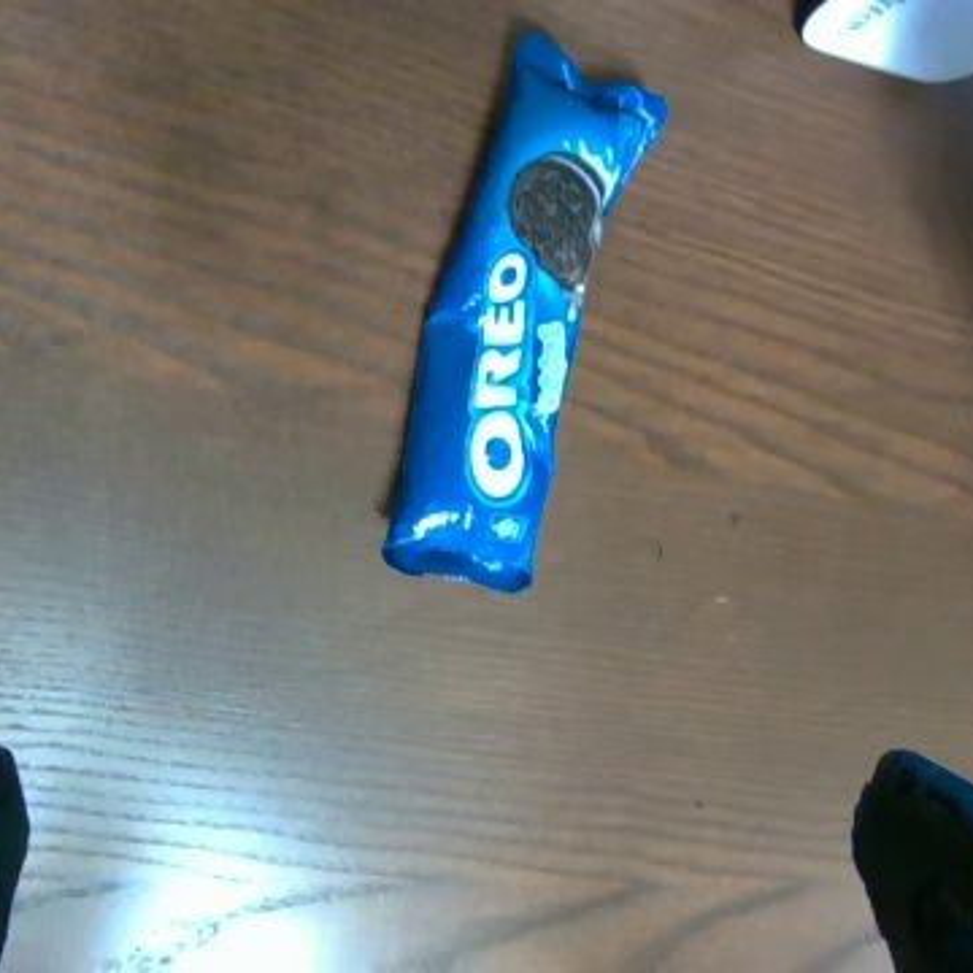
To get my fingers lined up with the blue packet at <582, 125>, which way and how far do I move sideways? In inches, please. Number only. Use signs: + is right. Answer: 2.0
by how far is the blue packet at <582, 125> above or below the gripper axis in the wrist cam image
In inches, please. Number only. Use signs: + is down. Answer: -2.0
